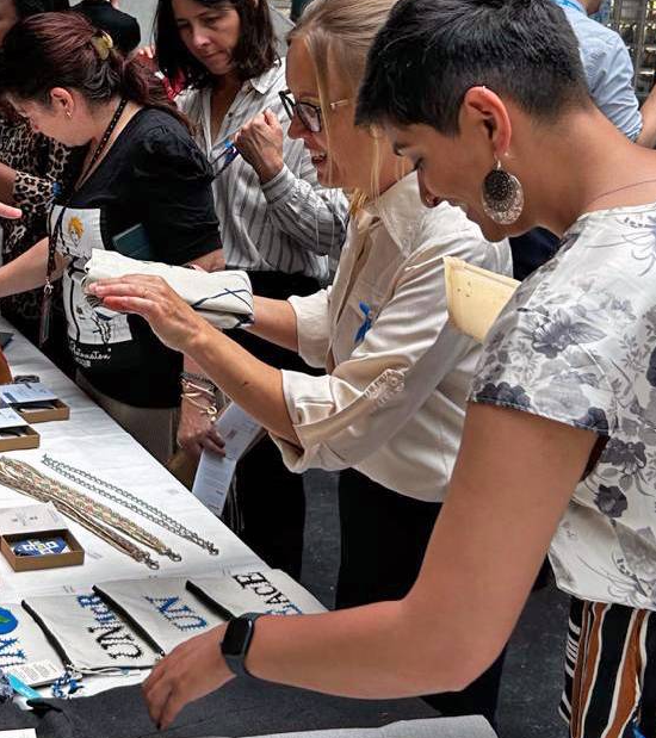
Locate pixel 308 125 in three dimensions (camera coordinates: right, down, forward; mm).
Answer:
(-32, -393, 2242)

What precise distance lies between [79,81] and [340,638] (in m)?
1.71

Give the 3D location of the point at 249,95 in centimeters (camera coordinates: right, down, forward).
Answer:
(-19, -66, 336)

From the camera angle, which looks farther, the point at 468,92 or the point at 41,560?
the point at 41,560

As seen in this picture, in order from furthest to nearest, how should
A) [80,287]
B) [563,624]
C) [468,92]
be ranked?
[563,624] → [80,287] → [468,92]

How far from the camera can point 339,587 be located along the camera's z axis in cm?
227

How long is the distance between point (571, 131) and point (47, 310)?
211 cm

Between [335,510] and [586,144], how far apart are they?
332 centimetres

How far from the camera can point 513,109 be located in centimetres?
132

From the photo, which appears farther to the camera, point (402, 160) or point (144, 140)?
point (144, 140)

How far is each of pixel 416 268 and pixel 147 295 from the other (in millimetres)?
383

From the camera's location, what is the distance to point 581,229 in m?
1.29

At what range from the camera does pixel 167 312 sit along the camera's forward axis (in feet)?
6.57

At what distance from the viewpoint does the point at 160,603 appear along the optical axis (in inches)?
79.8

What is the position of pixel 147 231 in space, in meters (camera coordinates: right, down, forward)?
(-0.37, -0.28, 2.80)

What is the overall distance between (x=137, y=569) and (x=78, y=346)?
2.55 ft

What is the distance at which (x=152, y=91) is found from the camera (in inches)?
112

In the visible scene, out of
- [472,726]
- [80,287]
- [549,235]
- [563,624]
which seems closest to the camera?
[472,726]

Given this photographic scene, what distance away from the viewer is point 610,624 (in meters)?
1.40

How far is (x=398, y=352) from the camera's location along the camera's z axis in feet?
6.28

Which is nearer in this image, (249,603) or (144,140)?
(249,603)

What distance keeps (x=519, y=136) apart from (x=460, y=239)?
62 centimetres

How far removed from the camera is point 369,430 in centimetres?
192
